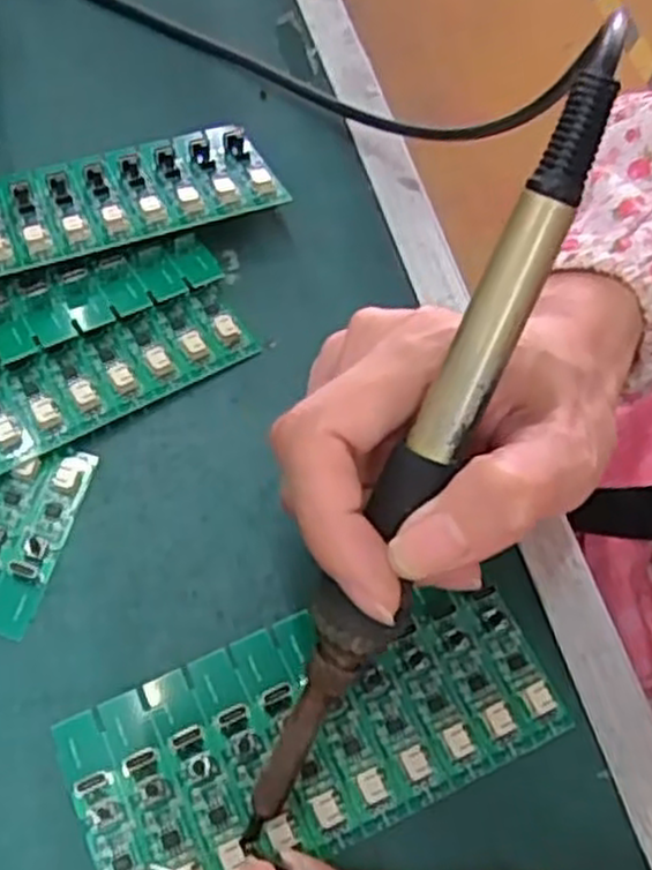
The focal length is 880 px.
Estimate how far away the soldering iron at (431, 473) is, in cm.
20.9
